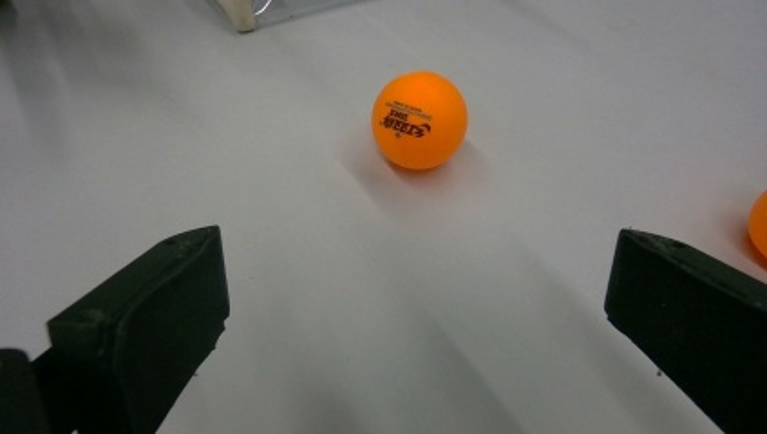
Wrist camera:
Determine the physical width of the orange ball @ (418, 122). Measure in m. 0.037 metres
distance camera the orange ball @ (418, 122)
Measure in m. 0.147 metres
